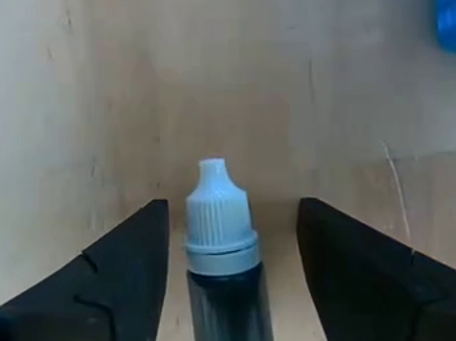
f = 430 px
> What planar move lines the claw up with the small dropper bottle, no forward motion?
0.5 centimetres to the left, 0.5 centimetres down
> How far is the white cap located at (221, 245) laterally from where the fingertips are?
0.6 centimetres to the left
